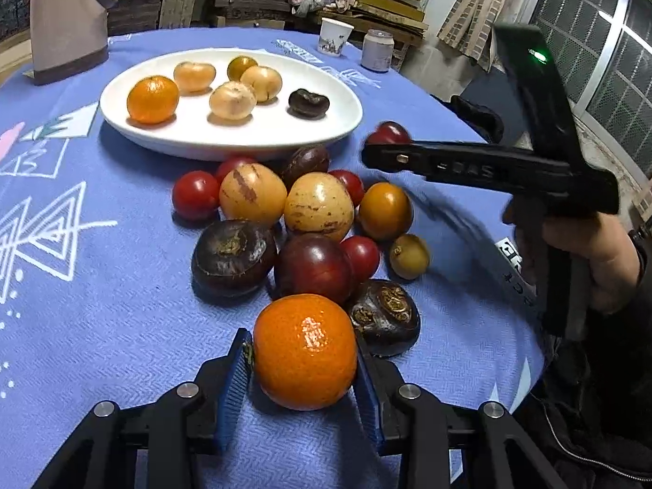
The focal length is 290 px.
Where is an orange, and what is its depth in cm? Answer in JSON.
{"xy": [305, 342], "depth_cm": 9.3}
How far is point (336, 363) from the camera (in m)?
0.092
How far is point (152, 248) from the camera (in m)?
0.152
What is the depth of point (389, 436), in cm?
6.2
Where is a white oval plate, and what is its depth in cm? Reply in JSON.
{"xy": [274, 132], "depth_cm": 23.9}
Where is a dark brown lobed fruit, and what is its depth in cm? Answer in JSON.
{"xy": [234, 253], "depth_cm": 13.3}
